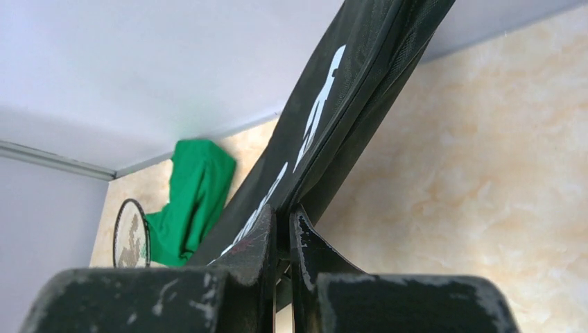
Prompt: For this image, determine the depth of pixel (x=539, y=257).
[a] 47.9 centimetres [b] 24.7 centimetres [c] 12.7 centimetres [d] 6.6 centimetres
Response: [b]

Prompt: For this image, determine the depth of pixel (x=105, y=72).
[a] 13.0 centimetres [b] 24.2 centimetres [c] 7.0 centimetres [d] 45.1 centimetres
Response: [d]

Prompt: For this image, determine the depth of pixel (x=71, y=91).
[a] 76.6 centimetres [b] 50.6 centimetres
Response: [b]

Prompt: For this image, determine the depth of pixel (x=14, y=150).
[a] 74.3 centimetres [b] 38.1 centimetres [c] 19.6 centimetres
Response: [a]

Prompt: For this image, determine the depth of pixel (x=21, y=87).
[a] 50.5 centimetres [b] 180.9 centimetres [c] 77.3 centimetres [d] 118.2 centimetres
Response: [a]

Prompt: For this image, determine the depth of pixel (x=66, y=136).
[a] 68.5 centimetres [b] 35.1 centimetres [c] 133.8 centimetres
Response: [a]

